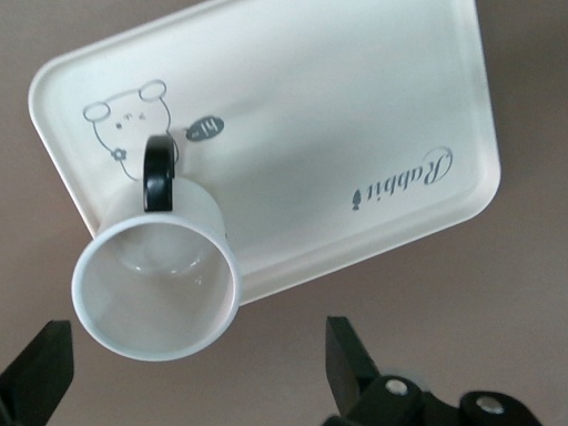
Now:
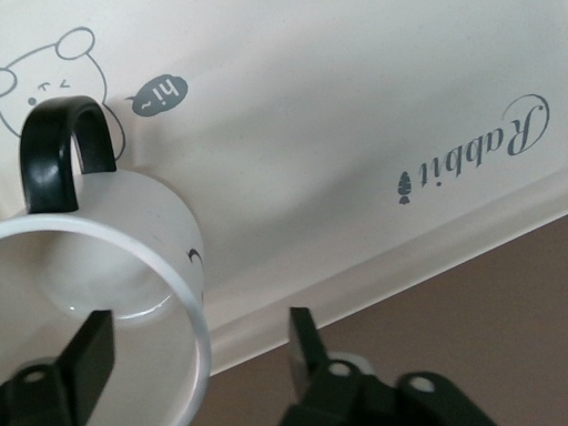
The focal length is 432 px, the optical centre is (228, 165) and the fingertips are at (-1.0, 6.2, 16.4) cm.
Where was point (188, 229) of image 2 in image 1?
[220, 218]
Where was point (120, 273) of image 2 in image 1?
[179, 246]
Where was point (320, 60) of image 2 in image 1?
[311, 115]
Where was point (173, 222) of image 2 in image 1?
[215, 214]
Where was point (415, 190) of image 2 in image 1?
[363, 202]
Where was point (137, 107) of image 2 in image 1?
[188, 135]
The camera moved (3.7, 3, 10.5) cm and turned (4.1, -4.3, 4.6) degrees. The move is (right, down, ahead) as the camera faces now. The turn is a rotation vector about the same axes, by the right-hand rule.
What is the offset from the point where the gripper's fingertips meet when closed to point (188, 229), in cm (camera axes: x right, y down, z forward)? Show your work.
In image 1: (220, 218)
Lens distortion: small
With the camera's turn undone = (220, 218) rotated by (-4.1, 4.3, -4.6) degrees = (258, 249)
Shift in x = 258 - 188 = 70 px
Pixels from centre = 258 - 228 = 30 px
Depth = (focal length * move right - pixels from centre * move ahead) / shift = (432 * 3.7 - 30 * 10.5) / 70 = (1598.4 - 315) / 70 = 1283.4 / 70 = 18.3 cm
Right of the camera = (x - centre x) * depth / focal length = (188 - 228) * 18.3 / 432 = -1.7 cm
Down from the camera = (y - centre y) * depth / focal length = (229 - 165) * 18.3 / 432 = 2.7 cm
From the fingertips = (right, down, depth) - fingertips = (-1.7, 2.7, 18.3) - (-1.0, 6.2, 16.4) = (-0.7, -3.5, 1.9) cm
Between the fingers? no
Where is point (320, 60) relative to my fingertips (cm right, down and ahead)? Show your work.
In image 1: (311, 115)
Lens distortion: small
With the camera's turn undone = (311, 115) rotated by (-4.1, 4.3, -4.6) degrees = (341, 138)
Shift in y = 138 - 60 = 78 px
Pixels from centre = 138 - 165 = -27 px
Depth = (focal length * move down - pixels from centre * move ahead) / shift = (432 * 3 - (-27) * 10.5) / 78 = (1296 - (-283.5)) / 78 = 1579.5 / 78 = 20.2 cm
Right of the camera = (x - centre x) * depth / focal length = (320 - 228) * 20.2 / 432 = 4.3 cm
Down from the camera = (y - centre y) * depth / focal length = (60 - 165) * 20.2 / 432 = -4.9 cm
From the fingertips = (right, down, depth) - fingertips = (4.3, -4.9, 20.2) - (-1.0, 6.2, 16.4) = (5.3, -11.1, 3.8) cm
Between the fingers? no
